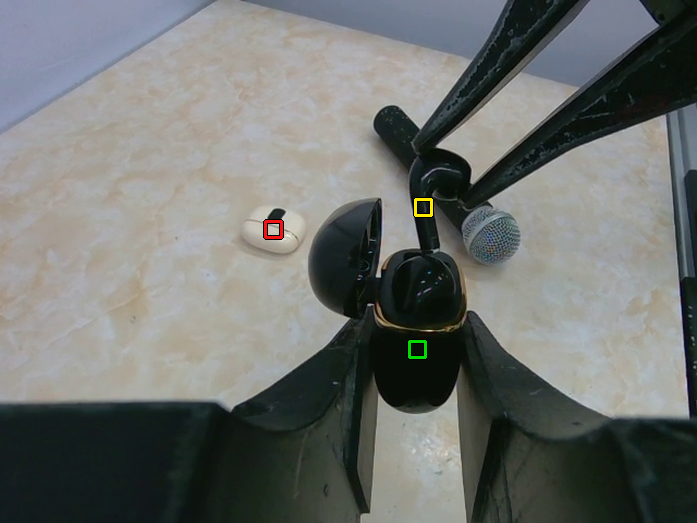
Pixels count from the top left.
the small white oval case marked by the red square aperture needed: 5 centimetres.
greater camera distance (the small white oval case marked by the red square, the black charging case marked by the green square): The small white oval case.
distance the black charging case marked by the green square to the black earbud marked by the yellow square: 5 centimetres.
